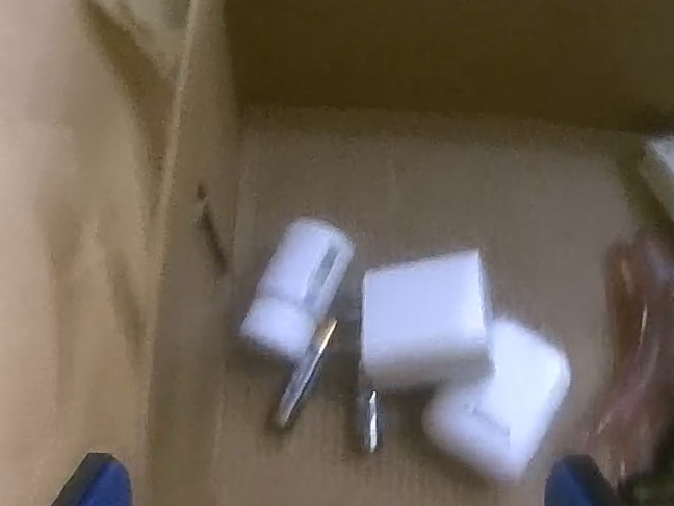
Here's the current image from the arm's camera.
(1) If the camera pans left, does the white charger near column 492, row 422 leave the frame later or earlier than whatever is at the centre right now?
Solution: earlier
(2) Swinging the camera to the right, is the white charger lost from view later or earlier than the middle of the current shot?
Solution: later
